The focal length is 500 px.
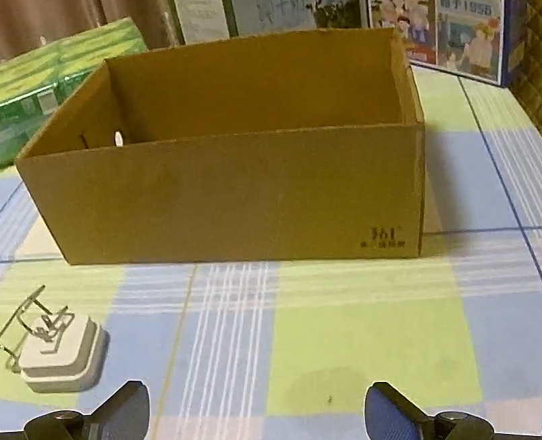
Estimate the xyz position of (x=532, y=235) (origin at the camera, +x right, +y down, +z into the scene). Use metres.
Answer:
(0.236, 0.010, 0.412)

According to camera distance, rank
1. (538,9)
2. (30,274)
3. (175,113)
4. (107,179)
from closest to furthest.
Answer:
1. (107,179)
2. (30,274)
3. (175,113)
4. (538,9)

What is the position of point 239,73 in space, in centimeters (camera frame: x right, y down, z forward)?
(-3.4, -16.3, 54.7)

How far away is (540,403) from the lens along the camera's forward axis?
28.7 cm

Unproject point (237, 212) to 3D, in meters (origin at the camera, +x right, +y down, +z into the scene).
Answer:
(-0.026, -0.006, 0.402)

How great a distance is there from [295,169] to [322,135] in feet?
0.12

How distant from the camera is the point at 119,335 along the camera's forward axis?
0.40 metres

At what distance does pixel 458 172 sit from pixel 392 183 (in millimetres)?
171

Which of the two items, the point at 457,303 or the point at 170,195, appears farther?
the point at 170,195

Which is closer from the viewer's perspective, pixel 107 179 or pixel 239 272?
pixel 107 179

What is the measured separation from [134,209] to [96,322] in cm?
10.3

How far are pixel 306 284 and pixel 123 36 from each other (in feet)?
1.75

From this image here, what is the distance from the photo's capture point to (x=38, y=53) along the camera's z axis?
29.99 inches

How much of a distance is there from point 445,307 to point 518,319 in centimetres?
5.9

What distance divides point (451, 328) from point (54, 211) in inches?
13.78

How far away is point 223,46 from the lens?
52.6 centimetres

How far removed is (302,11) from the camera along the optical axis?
658 mm

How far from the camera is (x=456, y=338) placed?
1.125 feet

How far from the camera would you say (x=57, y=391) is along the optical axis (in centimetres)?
35.3

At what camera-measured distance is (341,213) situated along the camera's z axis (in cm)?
39.0

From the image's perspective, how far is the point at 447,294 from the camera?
37.7 centimetres

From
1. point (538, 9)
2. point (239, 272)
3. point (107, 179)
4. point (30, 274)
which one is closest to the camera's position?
point (107, 179)

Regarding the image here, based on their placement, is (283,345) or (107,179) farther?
(107,179)
